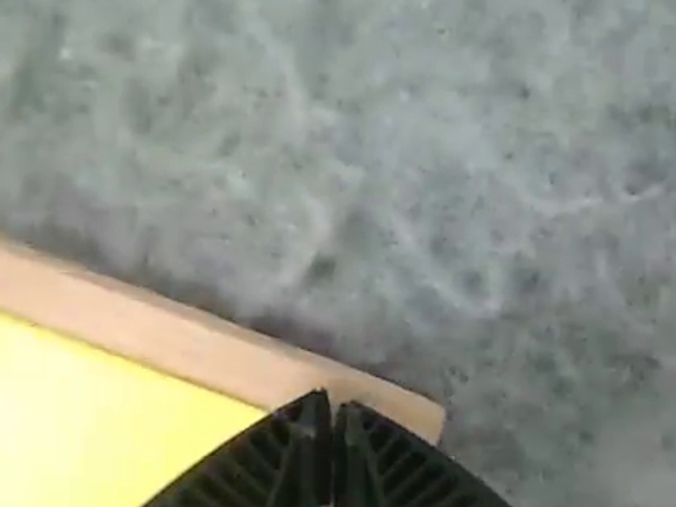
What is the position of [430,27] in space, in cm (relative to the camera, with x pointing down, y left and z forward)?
(-3.9, -1.6, 13.0)

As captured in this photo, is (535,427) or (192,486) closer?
(192,486)

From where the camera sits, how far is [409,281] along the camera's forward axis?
5.29 inches

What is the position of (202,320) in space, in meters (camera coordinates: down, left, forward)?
(0.011, 0.023, 0.127)

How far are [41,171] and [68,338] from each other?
0.101ft

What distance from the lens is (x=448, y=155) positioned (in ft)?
0.433

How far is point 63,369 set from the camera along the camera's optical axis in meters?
0.125

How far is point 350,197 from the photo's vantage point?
133 mm

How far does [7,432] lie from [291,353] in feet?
0.161

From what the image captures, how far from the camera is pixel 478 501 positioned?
9.9cm

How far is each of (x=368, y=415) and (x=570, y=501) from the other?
0.155 feet

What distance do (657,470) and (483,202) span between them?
2.37 inches

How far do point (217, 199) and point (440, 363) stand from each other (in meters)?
0.050

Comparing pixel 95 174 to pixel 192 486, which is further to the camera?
pixel 95 174

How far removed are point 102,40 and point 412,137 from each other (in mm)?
56

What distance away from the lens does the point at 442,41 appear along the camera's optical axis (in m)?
0.130

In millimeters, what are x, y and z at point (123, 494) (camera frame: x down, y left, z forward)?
(41, 37, 128)

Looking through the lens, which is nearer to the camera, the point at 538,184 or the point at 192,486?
the point at 192,486

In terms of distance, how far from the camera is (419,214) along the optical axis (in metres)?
0.133

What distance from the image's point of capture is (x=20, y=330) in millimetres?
125

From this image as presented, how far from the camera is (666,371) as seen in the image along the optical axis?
0.135 meters
